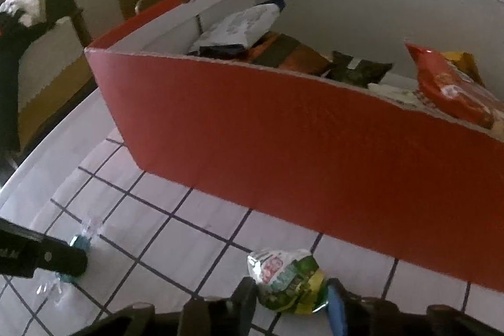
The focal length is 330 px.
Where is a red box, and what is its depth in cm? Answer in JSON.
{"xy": [342, 174], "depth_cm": 13.8}
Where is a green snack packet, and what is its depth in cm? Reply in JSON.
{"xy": [287, 281], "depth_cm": 14.1}
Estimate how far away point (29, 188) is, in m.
0.233
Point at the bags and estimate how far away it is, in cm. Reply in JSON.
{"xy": [452, 91], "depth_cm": 15.5}
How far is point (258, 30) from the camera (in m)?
0.210
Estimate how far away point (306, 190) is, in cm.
16.2
